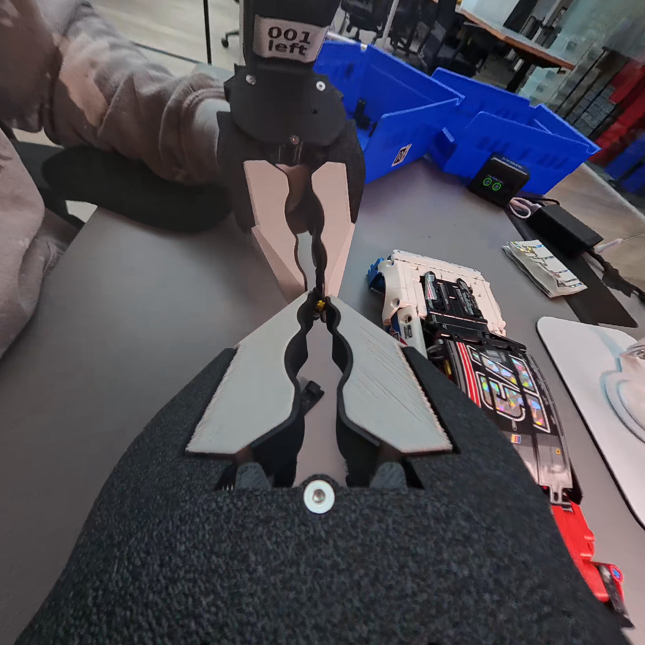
From the look of it, the white mat at (575, 384) is 28.6 centimeters from the camera.
From the look of it, the point at (393, 222) is 38.1 centimeters from the camera.
From the look of it, the folded sticker sheet at (544, 267) is 38.7 centimeters from the camera.
From the look of it, the point at (430, 274) is 25.3 centimeters from the camera.
From the look of it, the point at (595, 11) is 362.2 centimeters from the camera.
From the look of it, the point at (2, 561) is 12.9 centimeters from the camera.
Going straight from the white mat at (575, 384) to the folded sticker sheet at (544, 267) covers 18.3 centimeters.
Relative to the camera, the point at (419, 88) sits at a depth of 48.8 centimeters.
